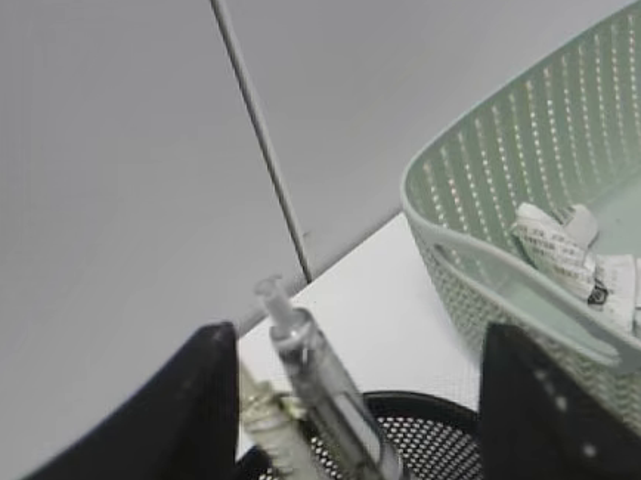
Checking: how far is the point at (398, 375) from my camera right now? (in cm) roughly 31.8 centimeters
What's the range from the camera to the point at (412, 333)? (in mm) roughly 333 millimeters
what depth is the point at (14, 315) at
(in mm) roughly 280 millimeters
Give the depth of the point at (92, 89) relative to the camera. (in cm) roughly 26.3 centimeters
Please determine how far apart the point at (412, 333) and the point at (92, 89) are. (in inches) roughly 6.8 inches
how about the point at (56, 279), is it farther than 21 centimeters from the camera yes
